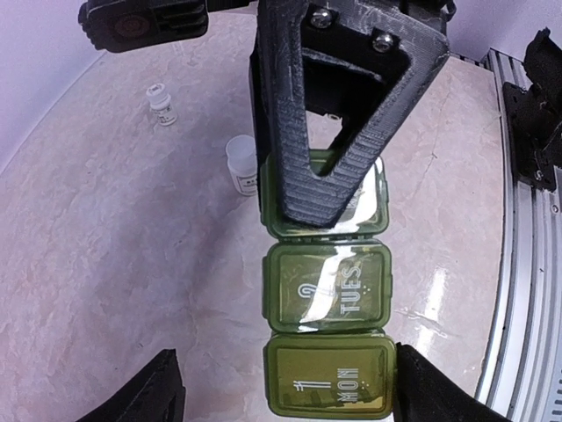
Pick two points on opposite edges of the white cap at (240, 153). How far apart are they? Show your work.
True span ≈ 3.4 cm
Edges: (239, 136), (243, 173)
Span in pixels = √((243 - 239)² + (173 - 136)²) = 37 px
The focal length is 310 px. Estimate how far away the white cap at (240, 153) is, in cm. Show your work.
Distance = focal length · true span / span in pixels = 310 · 3.4 / 37 = 28.5 cm
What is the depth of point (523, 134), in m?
0.319
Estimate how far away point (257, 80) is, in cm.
12.0
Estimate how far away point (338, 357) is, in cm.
8.5
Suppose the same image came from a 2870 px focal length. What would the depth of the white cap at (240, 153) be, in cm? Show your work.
Distance = focal length · true span / span in pixels = 2870 · 3.4 / 37 = 263.7 cm
